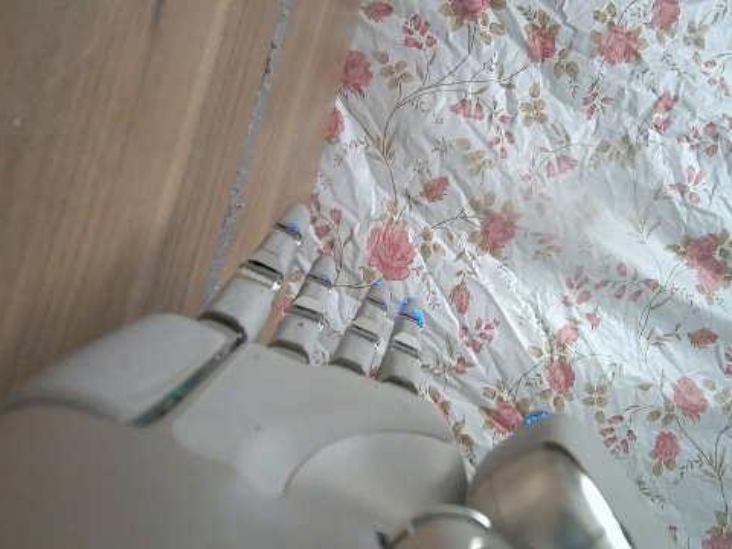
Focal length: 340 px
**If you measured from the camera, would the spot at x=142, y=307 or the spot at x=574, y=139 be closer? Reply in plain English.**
It's the spot at x=142, y=307.

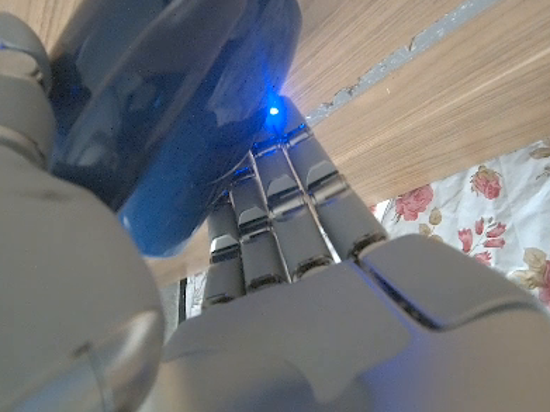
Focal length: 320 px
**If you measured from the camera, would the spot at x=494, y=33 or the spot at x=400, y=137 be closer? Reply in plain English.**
It's the spot at x=494, y=33.

